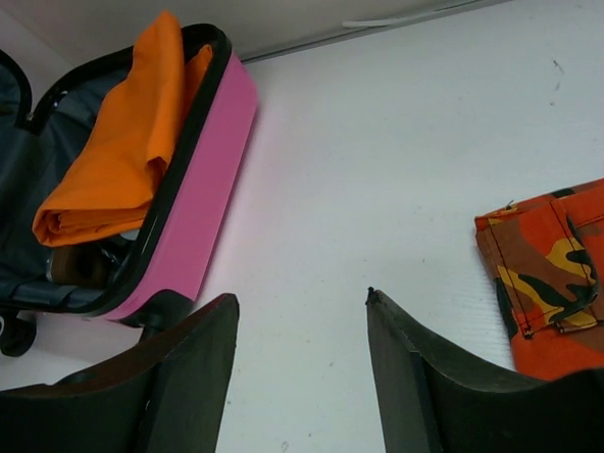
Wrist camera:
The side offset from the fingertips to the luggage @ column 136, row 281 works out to 16.8 centimeters to the left.
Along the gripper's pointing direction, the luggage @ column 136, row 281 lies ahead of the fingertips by 14.5 centimeters.
